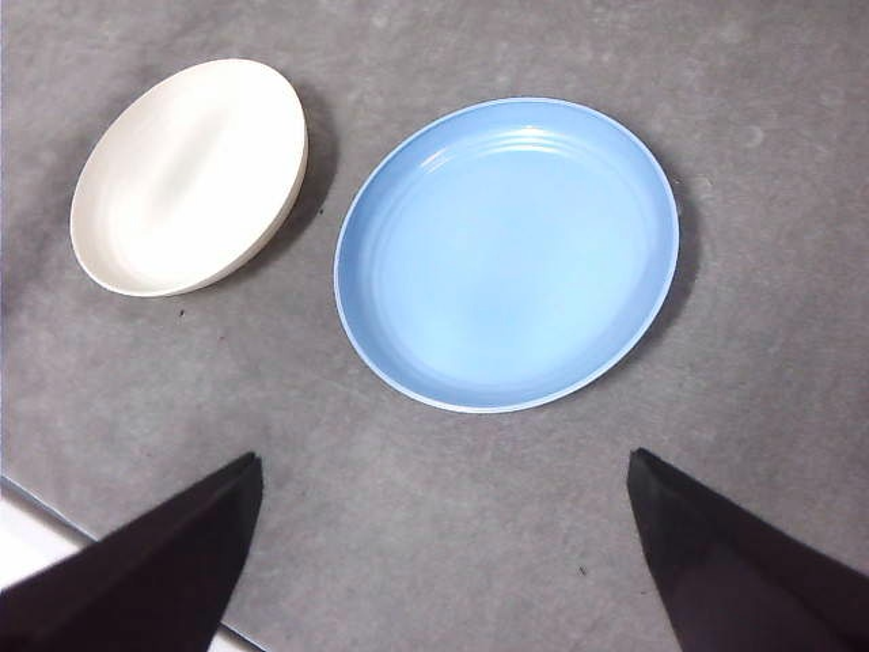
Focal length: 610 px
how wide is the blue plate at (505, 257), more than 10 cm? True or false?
true
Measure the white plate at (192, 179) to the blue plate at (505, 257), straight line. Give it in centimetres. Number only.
26.3
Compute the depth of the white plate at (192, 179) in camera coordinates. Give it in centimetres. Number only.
47.3
